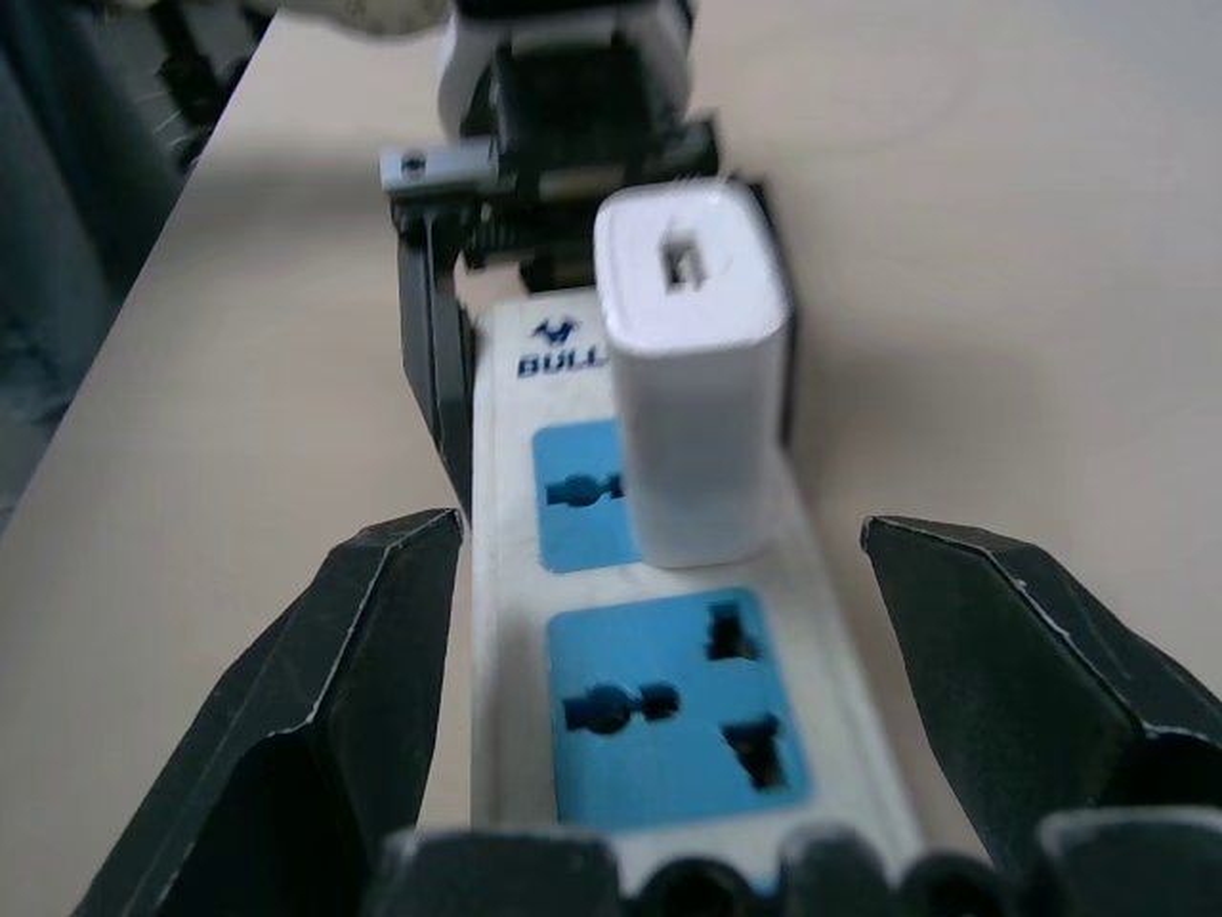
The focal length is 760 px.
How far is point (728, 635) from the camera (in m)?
0.116
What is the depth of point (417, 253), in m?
0.167
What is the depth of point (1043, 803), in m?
0.067
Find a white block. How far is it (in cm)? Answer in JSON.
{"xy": [692, 363], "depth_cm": 9.5}
